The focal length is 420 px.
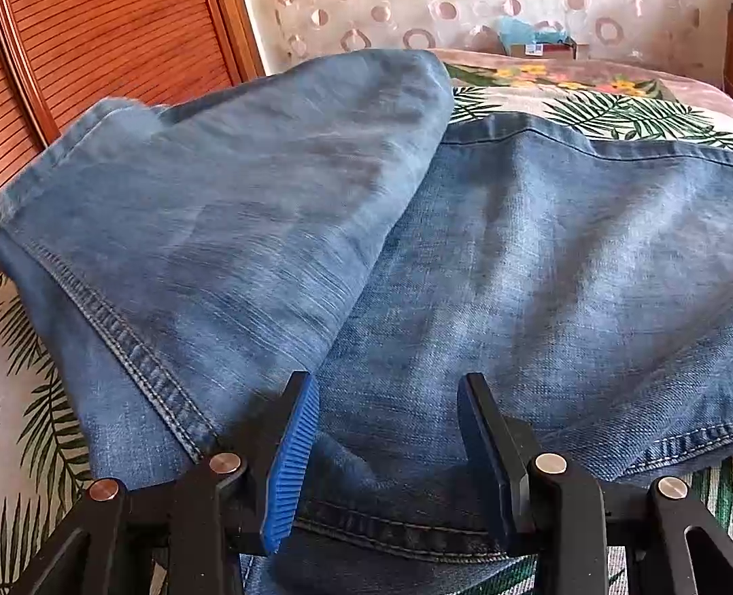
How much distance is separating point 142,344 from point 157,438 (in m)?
0.035

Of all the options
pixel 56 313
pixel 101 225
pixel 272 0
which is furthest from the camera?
pixel 272 0

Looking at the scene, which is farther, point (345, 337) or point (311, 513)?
point (345, 337)

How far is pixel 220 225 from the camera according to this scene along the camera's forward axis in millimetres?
174

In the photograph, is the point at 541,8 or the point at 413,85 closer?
the point at 413,85

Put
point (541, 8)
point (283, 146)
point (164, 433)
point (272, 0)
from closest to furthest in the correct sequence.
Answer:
point (164, 433) < point (283, 146) < point (541, 8) < point (272, 0)

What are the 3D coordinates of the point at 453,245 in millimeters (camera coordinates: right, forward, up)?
(43, 205, 25)

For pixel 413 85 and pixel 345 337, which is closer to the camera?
pixel 345 337

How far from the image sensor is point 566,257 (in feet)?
0.616

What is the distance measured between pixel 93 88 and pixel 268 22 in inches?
56.47

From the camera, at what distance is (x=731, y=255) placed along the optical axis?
16.4 cm

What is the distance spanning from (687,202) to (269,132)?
0.255 m

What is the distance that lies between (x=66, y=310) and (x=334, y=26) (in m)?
2.059

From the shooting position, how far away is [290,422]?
9.6 centimetres

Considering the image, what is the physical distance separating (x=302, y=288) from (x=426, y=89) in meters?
0.161

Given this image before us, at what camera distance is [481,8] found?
58.25 inches

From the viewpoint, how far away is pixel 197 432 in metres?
0.115

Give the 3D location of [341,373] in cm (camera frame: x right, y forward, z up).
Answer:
(-1.0, 16.4, -3.0)

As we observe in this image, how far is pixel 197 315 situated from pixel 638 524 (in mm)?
141

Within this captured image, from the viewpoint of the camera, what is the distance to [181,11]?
889mm

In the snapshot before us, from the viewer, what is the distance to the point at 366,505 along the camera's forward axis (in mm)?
117

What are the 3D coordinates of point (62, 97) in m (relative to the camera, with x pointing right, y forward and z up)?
(-0.649, 0.649, 0.410)

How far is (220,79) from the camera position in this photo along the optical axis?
3.621 ft
